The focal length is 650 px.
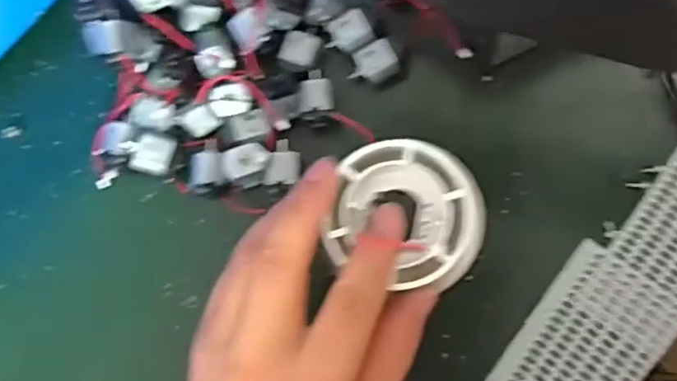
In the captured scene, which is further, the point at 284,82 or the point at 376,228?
the point at 284,82

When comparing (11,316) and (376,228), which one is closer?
(376,228)

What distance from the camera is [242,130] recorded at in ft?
1.04

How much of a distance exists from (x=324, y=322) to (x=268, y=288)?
0.02 meters

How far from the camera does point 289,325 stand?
222 millimetres

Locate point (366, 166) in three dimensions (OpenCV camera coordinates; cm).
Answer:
(1.0, -0.9, 24.2)

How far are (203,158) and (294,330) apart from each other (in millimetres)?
127

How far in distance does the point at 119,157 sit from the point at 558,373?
234mm

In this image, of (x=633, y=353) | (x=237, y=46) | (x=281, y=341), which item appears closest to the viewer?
(x=281, y=341)

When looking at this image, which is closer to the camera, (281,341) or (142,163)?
(281,341)

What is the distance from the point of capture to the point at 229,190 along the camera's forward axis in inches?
12.91

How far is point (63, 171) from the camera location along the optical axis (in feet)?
1.14

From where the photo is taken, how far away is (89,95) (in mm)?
344

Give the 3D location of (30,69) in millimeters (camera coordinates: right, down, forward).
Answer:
(-165, -65, 349)

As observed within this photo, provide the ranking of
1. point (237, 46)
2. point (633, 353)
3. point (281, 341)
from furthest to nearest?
point (237, 46) > point (633, 353) > point (281, 341)

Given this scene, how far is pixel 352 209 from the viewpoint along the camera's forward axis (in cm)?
24.1

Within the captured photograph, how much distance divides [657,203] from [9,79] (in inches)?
13.13

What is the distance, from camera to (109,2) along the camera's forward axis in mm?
322

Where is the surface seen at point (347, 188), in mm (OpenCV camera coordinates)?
(3, -1, 242)

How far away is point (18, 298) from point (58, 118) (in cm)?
9.9

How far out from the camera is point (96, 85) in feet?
1.13

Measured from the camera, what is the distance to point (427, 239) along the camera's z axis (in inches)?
9.37

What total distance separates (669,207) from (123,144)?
0.26 m
